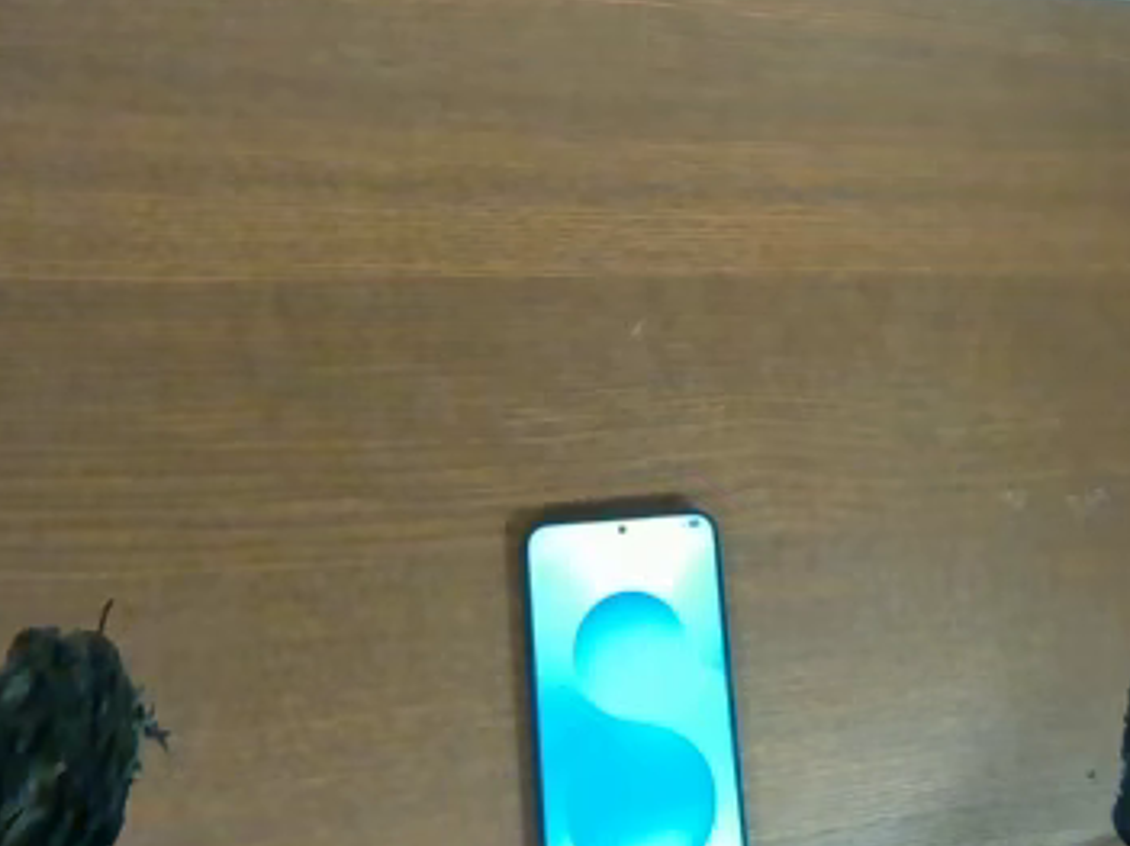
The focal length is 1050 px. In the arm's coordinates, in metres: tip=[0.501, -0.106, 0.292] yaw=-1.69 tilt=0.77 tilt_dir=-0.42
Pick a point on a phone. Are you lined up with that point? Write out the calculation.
Phone: pixel (635, 741)
Going straight down, the gripper lands at: (416, 638)
Gap right in the image ≈ 0.080 m
Gap up in the image ≈ -0.036 m
Image right, in the arm's axes = (cos(yaw), sin(yaw)) = (cos(-1.69), sin(-1.69)) = (-0.119, -0.993)
Image up, in the arm's axes = (-sin(yaw), cos(yaw)) = (0.993, -0.119)
Move = gap right × image right + gap up × image up = 0.080 × (-0.119, -0.993) + (-0.036) × (0.993, -0.119) = (-0.045, -0.075) m
Goal = tip + move = (0.501, -0.106) + (-0.045, -0.075) = (0.456, -0.181) m
Length of the move = √((-0.045)² + (-0.075)²) = 0.087 m
Lined up (within 0.02 m)? 0.087 ≥ 0.02, so no
